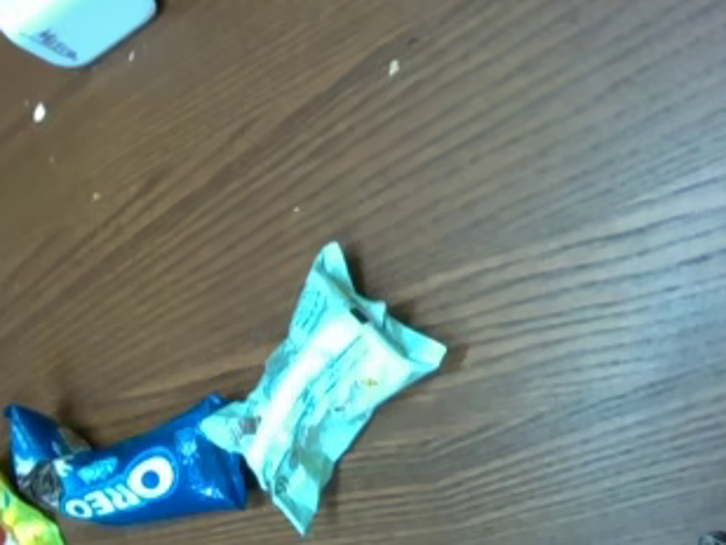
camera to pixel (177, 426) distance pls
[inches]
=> ~15.8 in.
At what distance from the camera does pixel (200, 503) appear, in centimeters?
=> ~39.8 cm.
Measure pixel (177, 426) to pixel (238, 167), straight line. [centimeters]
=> ~14.6 cm.
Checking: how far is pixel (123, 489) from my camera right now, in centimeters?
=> ~40.6 cm.
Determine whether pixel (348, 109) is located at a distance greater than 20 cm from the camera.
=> Yes.
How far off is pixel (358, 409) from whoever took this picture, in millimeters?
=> ~347 mm.
